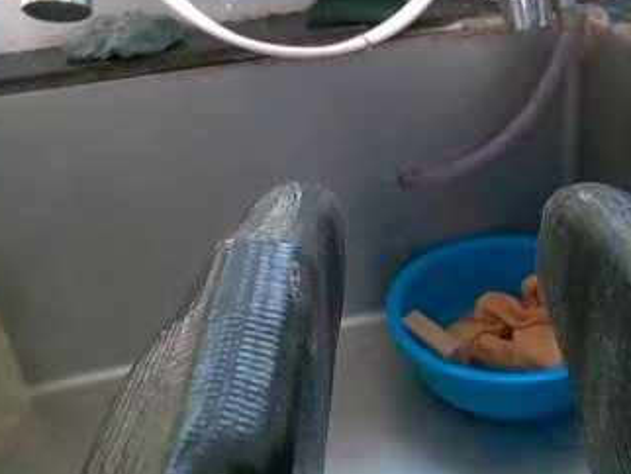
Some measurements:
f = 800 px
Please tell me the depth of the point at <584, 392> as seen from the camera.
8.7 cm.
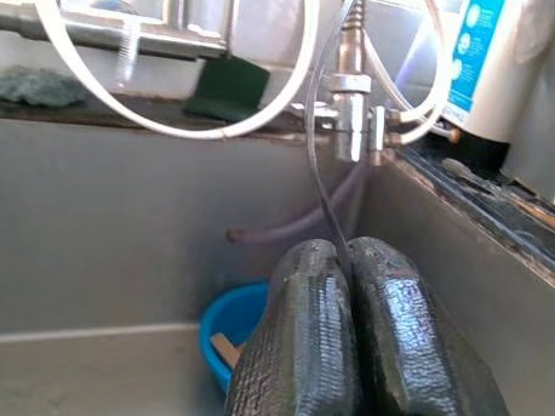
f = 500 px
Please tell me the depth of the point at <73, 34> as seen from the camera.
38.4 cm.
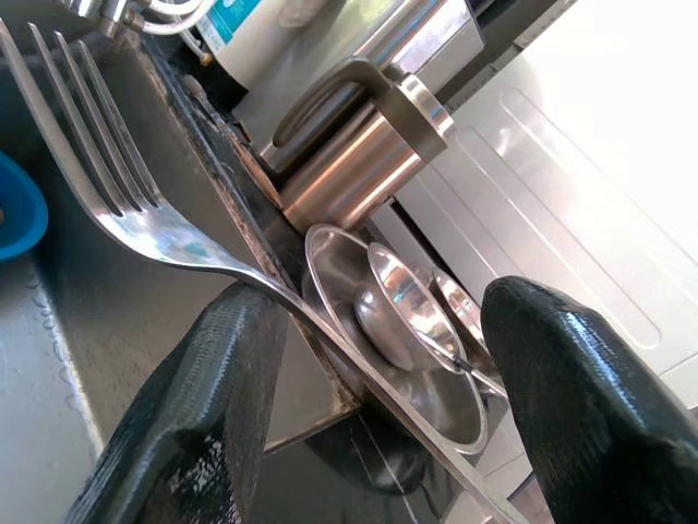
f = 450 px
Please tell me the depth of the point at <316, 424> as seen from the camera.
23.9 cm.
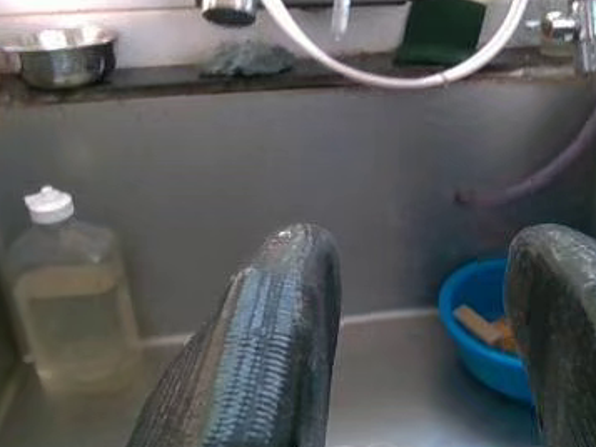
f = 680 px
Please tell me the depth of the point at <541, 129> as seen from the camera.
54.1 cm.
